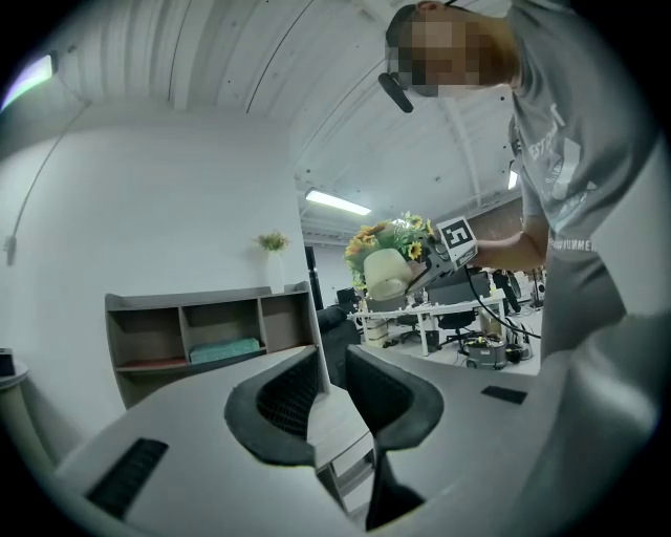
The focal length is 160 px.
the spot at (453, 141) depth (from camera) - 123 cm
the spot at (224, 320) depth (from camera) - 47 cm
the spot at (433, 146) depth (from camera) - 133 cm
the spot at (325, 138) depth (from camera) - 116 cm
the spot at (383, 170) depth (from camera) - 168 cm
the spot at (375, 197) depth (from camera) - 222 cm
